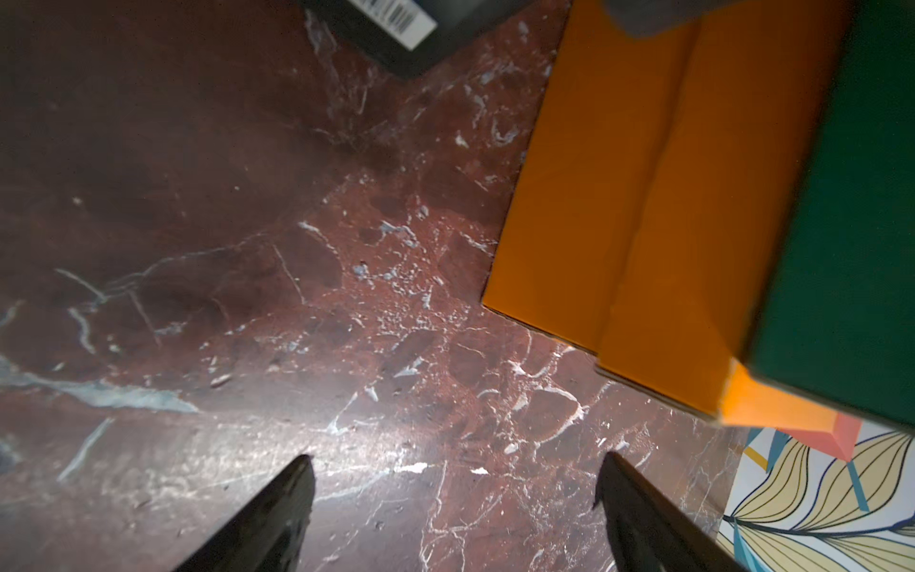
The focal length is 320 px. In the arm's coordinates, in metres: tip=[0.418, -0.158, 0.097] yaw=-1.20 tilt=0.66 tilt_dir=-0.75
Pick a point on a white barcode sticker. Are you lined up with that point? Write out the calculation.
White barcode sticker: at (401, 18)
Going straight down, the gripper lands at: (367, 369)
Offset right in the image ~ 0.002 m
Offset up in the image ~ 0.123 m
Image right, in the arm's axes = (cos(yaw), sin(yaw)) = (cos(-1.20), sin(-1.20)) = (0.362, -0.932)
Image up, in the arm's axes = (-sin(yaw), cos(yaw)) = (0.932, 0.362)
Move = offset right * image right + offset up * image up = 0.002 * (0.362, -0.932) + 0.123 * (0.932, 0.362) = (0.115, 0.043) m
Target = tip + move = (0.418, -0.158) + (0.115, 0.043) = (0.533, -0.115) m
Length of the move = sqrt(0.115**2 + 0.043**2) = 0.123 m
Lined up (within 0.02 m)? 0.123 >= 0.02, so no
